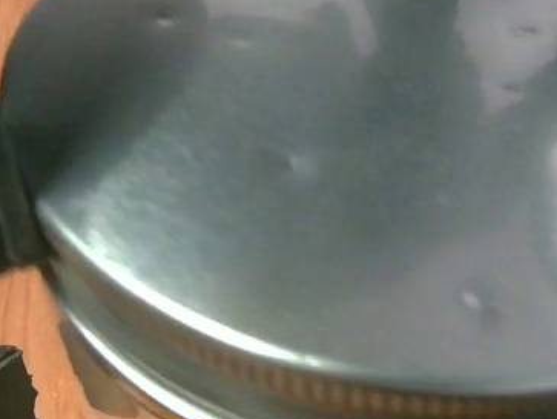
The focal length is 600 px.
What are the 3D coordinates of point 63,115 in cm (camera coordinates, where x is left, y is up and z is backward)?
(1.9, 0.8, -5.4)

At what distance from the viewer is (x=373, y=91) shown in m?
0.057

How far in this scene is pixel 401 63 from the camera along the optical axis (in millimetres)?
61

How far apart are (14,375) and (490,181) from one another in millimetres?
69

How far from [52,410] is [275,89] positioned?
11.0 cm

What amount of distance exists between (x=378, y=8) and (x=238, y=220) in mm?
37

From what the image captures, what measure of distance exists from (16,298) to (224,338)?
133mm

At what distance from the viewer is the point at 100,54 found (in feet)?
0.200

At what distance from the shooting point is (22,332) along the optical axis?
150 mm

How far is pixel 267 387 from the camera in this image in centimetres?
4.1

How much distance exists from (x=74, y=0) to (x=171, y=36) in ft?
0.044

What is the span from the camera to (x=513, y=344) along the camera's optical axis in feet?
0.127

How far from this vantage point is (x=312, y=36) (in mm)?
64

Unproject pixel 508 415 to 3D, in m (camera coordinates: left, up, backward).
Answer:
(-0.015, -0.013, -0.039)

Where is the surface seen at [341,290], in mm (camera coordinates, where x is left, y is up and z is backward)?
(-4, -6, -41)

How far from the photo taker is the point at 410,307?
4.1cm

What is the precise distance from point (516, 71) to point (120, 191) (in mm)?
42

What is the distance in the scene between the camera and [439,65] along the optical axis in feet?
0.202
